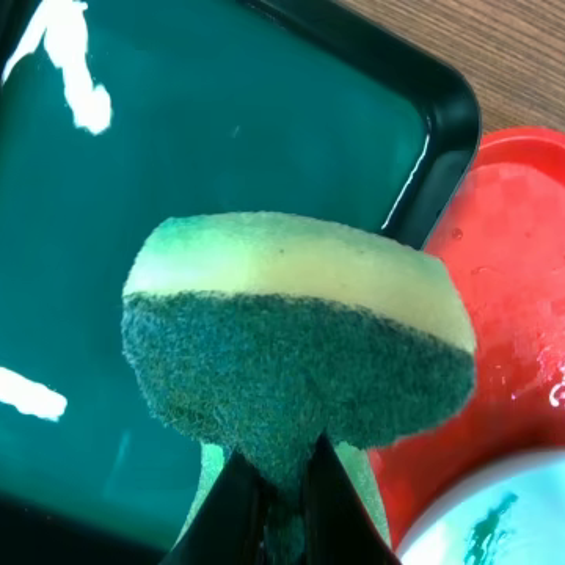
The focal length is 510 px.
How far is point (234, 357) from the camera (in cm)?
7.7
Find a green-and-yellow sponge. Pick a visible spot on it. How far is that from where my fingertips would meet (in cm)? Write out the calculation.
Where the fingertips would meet: pixel (281, 464), depth ≈ 9.5 cm
Green-and-yellow sponge: pixel (302, 346), depth ≈ 7.7 cm
Ahead = object depth − fingertip depth = 7.7 − 9.5 = -1.8 cm
Right of the fingertips ≈ 0.3 cm
Down from the fingertips ≈ -2.4 cm
Distance = √(ahead² + right² + down²) = √((-1.8)² + 0.3² + (-2.4)²) = 3.0 cm
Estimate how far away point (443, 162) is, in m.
0.207
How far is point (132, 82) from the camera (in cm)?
20.9
